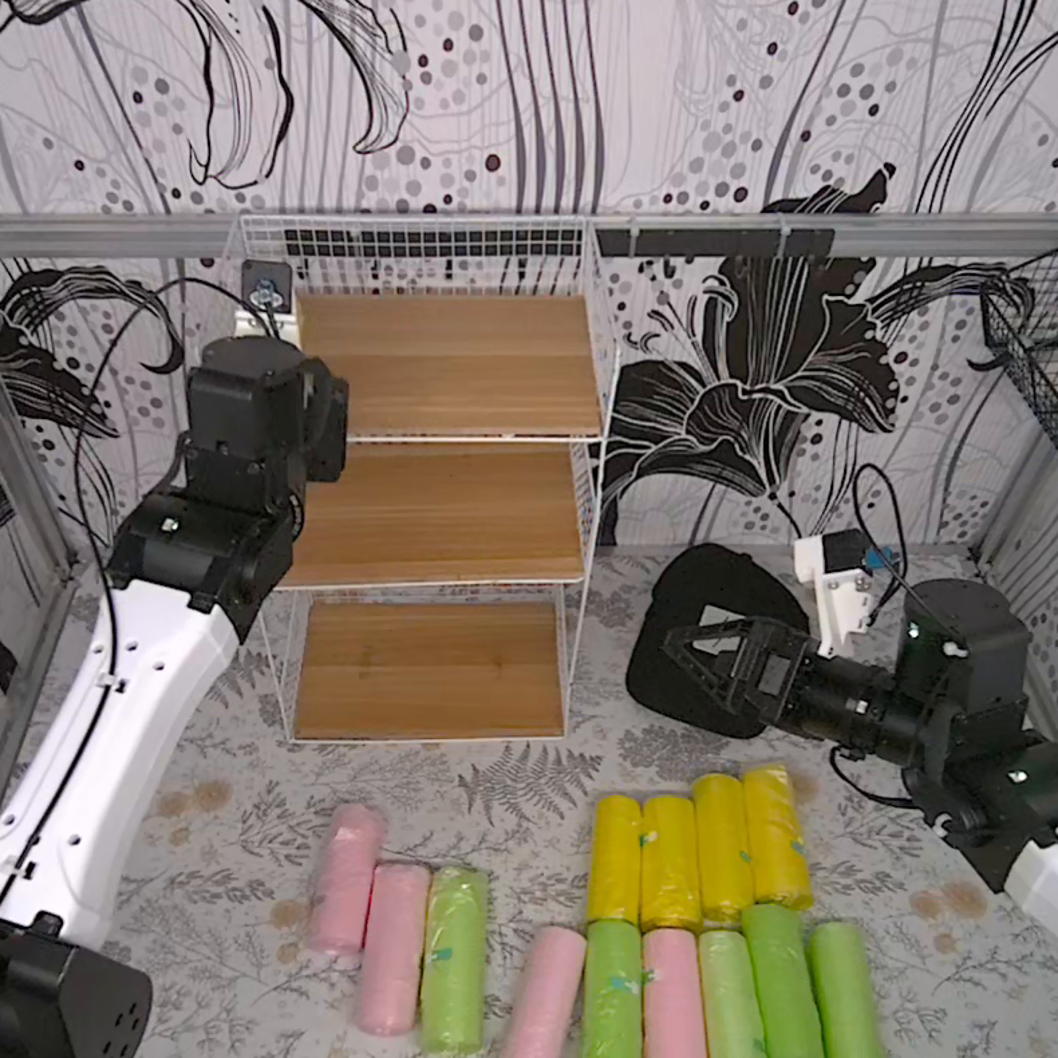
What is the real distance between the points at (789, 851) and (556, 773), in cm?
24.4
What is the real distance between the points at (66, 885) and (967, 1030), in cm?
78.0
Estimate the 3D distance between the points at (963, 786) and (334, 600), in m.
0.772
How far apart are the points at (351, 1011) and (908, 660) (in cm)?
56.2
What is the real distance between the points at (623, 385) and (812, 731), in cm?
55.2
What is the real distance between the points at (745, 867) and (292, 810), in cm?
45.3
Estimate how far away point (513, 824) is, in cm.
99.5
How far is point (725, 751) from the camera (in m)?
1.049
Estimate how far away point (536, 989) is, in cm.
85.8
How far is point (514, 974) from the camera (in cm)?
89.2
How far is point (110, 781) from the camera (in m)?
0.470
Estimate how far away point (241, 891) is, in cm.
95.2
